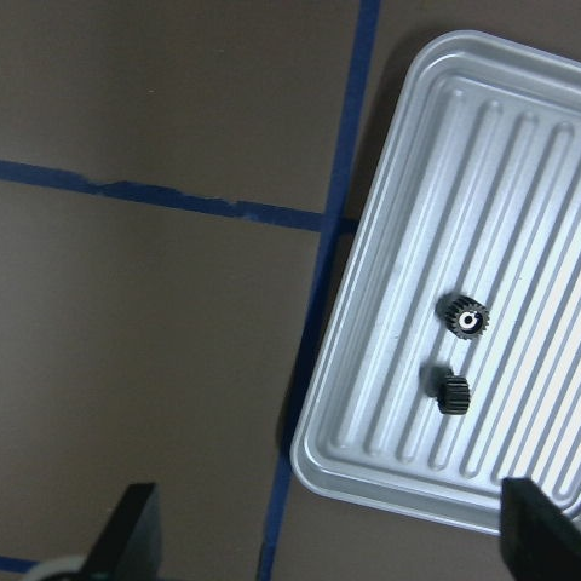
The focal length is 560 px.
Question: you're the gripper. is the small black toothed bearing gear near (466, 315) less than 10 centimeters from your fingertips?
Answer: nope

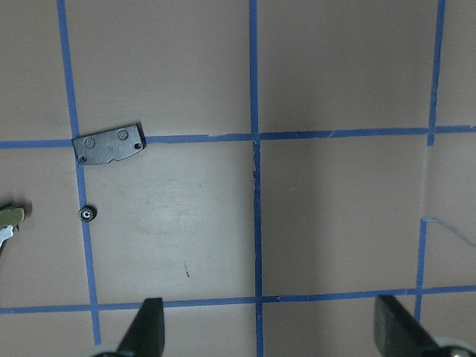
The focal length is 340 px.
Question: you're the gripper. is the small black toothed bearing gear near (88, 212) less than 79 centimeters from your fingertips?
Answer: yep

